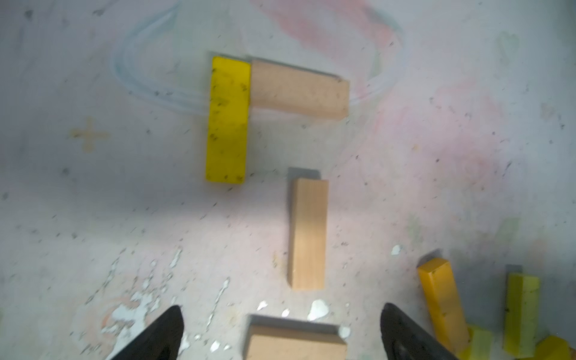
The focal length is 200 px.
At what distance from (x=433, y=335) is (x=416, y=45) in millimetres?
299

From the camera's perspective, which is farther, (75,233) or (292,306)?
(292,306)

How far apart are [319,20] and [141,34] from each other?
0.502 ft

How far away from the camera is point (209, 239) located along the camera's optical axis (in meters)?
0.166

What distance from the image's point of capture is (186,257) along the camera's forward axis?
16.2 cm

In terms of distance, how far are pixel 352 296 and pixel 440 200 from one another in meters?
0.141

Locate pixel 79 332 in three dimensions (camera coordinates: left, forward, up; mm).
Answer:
(146, 145, -94)

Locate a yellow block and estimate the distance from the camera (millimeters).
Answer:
(227,120), 158 millimeters

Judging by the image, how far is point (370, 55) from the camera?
0.204 metres

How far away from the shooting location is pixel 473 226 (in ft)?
0.782

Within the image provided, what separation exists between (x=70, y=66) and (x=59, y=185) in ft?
0.260

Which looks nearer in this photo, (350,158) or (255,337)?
(255,337)

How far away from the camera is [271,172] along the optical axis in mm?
179

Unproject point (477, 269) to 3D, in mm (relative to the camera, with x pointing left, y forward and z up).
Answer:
(-234, 240, -85)

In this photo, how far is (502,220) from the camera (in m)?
0.250

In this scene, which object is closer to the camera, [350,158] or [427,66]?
[350,158]

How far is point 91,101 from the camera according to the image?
0.146 meters

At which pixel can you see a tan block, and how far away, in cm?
(299, 90), 17.2 cm

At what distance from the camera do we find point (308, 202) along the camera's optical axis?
0.572 ft
